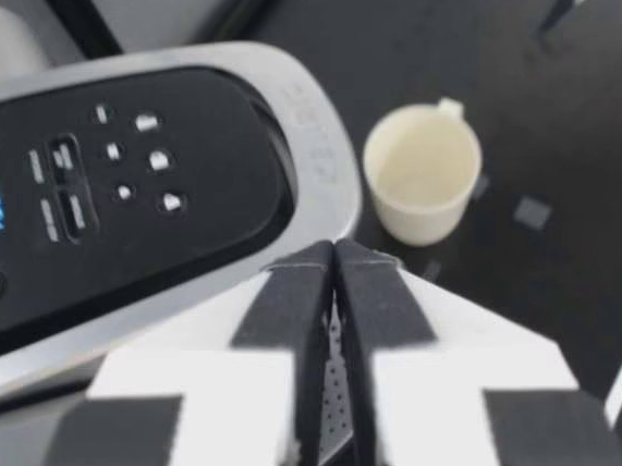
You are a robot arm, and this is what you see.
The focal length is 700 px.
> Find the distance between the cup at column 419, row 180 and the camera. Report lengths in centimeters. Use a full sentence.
Measured from the camera, the cup at column 419, row 180 is 53 centimetres away.
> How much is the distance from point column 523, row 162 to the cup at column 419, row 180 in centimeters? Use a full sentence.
The 3D distance between point column 523, row 162 and the cup at column 419, row 180 comes to 8 centimetres.
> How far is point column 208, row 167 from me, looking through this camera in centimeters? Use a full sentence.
Point column 208, row 167 lies at roughly 23 centimetres from the camera.
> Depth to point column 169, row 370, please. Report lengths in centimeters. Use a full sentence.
Measured from the camera, point column 169, row 370 is 7 centimetres away.
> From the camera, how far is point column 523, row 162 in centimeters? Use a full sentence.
The range from the camera to point column 523, row 162 is 53 centimetres.
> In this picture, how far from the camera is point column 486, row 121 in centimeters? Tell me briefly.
Point column 486, row 121 is at a depth of 54 centimetres.
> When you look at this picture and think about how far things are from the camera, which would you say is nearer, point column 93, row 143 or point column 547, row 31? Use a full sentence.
Looking at point column 93, row 143 and point column 547, row 31, what sits nearer the lens is point column 93, row 143.
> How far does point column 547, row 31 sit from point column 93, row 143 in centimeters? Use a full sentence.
The distance from point column 93, row 143 to point column 547, row 31 is 45 centimetres.
